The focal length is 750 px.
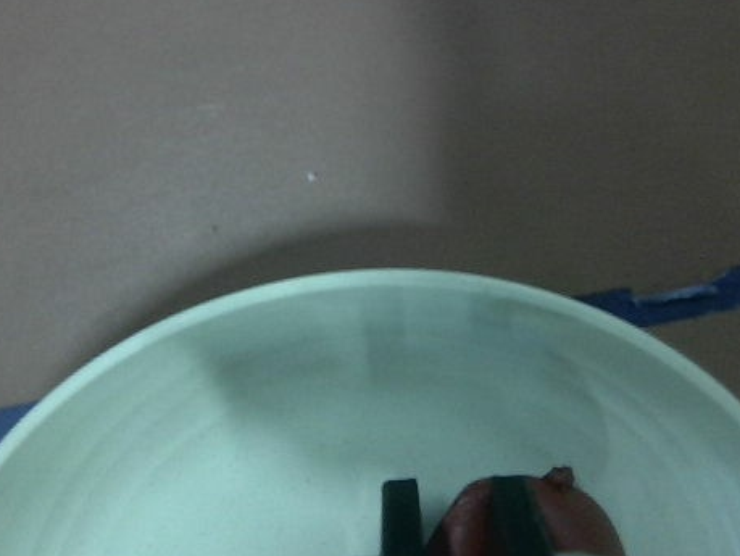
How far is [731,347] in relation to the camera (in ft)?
0.55

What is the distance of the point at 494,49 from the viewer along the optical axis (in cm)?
15.6

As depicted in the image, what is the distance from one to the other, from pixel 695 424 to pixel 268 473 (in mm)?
94

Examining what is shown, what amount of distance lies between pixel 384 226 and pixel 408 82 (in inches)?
1.23

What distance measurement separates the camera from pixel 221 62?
15.7 centimetres

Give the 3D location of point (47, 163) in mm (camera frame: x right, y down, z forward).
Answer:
(-69, -25, 162)

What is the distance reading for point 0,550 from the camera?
0.515 ft

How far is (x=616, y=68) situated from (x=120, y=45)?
10.5cm

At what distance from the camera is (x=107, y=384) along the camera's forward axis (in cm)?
14.8

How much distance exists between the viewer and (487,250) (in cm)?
16.5

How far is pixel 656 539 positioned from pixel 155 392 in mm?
116

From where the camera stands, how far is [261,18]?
156 mm

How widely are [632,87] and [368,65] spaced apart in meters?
0.06

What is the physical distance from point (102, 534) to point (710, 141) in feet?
0.52

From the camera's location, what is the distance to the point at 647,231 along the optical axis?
0.537ft

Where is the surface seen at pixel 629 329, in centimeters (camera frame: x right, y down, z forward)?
(5.4, 1.1, 15.3)

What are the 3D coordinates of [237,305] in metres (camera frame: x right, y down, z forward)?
(-0.026, 0.005, 0.148)

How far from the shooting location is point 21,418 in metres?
0.17
